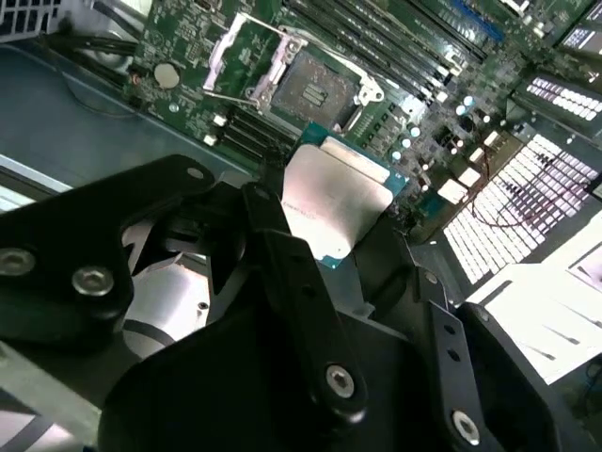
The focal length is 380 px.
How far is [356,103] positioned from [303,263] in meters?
0.265

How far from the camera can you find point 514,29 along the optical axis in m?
0.286

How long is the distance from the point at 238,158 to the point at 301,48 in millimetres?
112

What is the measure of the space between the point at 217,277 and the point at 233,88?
25.0 cm

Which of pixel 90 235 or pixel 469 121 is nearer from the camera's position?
pixel 90 235

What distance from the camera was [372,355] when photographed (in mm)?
79

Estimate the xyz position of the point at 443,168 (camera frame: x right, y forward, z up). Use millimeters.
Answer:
(135, 349, 53)

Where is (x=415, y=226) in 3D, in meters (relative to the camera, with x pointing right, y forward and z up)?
(0.116, 0.373, -0.002)

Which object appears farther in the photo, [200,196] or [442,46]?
[442,46]

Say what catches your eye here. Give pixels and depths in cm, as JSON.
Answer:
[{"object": "cpu", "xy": [338, 200], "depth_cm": 14.3}]

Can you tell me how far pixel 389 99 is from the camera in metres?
0.320

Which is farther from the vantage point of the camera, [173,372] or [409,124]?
[409,124]

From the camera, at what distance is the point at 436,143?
13.36 inches

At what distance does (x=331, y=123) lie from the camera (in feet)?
1.084

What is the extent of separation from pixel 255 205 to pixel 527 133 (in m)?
0.291

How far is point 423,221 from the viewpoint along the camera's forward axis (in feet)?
1.221

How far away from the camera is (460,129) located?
330mm

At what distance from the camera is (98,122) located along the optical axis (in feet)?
1.024
